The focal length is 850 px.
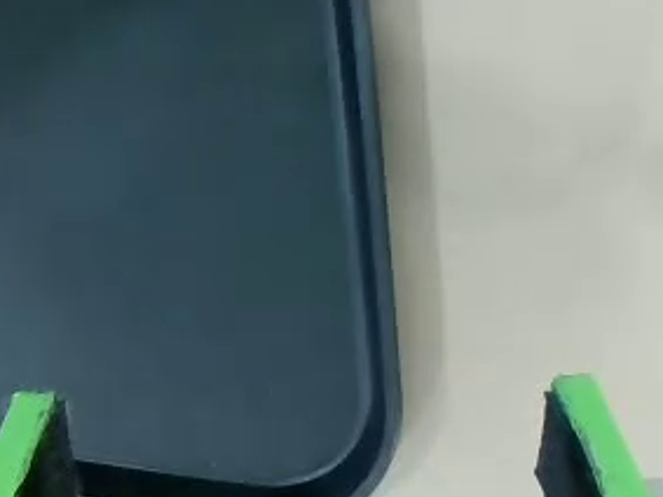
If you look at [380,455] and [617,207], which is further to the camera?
[380,455]

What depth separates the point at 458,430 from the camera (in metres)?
0.28

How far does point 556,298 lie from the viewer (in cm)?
25.7

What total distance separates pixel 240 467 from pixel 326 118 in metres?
0.14

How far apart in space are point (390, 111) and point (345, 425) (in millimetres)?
109

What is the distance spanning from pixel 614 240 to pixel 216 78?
135mm

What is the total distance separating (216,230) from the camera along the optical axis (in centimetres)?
28.4

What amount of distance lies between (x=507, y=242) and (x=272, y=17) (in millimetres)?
101

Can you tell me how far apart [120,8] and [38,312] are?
0.411 ft

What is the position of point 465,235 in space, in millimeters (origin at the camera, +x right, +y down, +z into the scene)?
(41, -4, 260)

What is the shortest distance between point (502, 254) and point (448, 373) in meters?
0.04

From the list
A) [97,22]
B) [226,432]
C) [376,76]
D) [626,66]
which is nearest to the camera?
[626,66]

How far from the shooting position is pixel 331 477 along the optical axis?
294mm

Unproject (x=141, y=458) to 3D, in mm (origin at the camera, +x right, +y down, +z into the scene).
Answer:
(-74, 84, 323)

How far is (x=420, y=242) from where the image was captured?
0.872 feet

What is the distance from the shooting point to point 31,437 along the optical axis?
0.394 feet

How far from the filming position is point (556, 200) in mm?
248

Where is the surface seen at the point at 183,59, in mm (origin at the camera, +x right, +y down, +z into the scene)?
(-48, -61, 270)

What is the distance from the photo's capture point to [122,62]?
27.8 cm

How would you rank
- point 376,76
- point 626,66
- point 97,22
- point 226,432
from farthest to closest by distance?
point 226,432 → point 97,22 → point 376,76 → point 626,66

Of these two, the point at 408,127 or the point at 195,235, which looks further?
the point at 195,235

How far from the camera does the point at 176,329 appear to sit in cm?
30.0
